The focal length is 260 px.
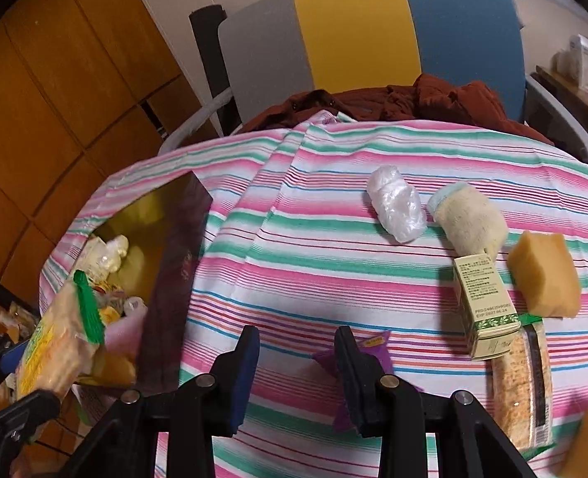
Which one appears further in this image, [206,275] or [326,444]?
[206,275]

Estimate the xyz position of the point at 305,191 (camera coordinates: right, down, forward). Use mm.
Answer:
(13, -54, 287)

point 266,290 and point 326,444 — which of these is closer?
point 326,444

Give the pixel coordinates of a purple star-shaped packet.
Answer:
[380, 353]

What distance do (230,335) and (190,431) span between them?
156mm

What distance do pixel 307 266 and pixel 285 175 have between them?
12.8 centimetres

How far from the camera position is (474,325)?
0.365 feet

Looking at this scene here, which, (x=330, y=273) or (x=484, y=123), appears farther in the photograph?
(x=484, y=123)

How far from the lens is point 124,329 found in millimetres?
187

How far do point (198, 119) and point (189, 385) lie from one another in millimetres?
962

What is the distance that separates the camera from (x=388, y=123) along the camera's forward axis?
13.42 inches

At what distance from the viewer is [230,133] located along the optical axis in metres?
1.190

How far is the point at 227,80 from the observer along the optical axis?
98.2 cm

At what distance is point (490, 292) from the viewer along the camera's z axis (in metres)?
0.121

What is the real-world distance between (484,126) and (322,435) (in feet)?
1.397

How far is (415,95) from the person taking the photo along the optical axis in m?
0.525

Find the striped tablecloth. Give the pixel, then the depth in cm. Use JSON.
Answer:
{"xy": [296, 240], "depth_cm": 24.5}

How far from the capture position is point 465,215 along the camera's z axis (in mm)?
168

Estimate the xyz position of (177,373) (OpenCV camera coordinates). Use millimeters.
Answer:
(-103, 116, 185)
